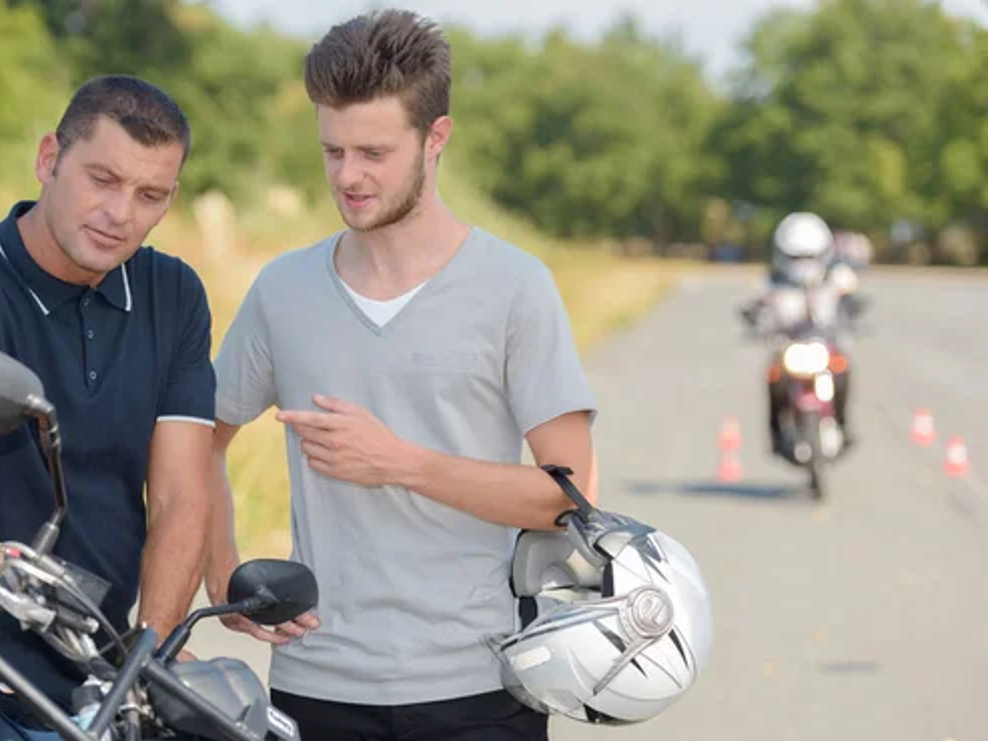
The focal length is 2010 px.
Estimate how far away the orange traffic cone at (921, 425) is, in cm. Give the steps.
Edge pixels: (923, 408), (923, 446)
True span: about 30.8 cm
Apparent span = 446 - 408 = 38 px
Distance = focal length * true span / apparent span = 2010 * 30.8 / 38 = 1629.2 cm
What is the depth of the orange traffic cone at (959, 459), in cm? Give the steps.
Edge pixels: (957, 437), (957, 477)
True span: about 29.5 cm
Apparent span = 477 - 437 = 40 px
Distance = focal length * true span / apparent span = 2010 * 29.5 / 40 = 1482.4 cm
